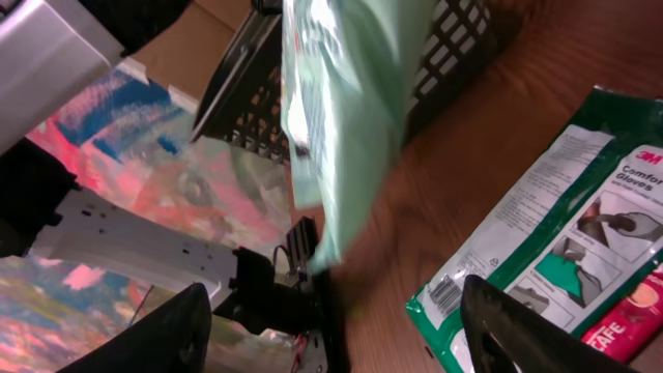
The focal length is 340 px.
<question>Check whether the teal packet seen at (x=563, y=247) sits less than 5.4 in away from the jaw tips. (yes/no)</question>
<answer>no</answer>
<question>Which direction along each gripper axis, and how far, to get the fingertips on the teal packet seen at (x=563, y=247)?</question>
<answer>right by 7.7 in, down by 3.6 in and forward by 6.4 in</answer>
